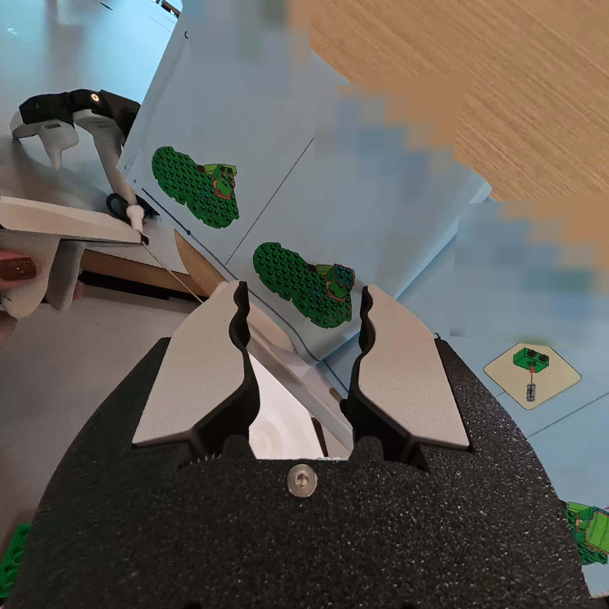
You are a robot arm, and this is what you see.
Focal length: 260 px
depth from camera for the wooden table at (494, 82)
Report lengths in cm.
approx. 10.8 centimetres
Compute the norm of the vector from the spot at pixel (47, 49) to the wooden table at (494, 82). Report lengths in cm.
approx. 78.0 centimetres
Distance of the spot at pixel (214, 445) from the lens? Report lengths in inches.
approx. 2.6 inches
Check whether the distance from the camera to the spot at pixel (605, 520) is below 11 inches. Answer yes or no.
yes
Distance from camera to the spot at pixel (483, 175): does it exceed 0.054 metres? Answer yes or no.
yes
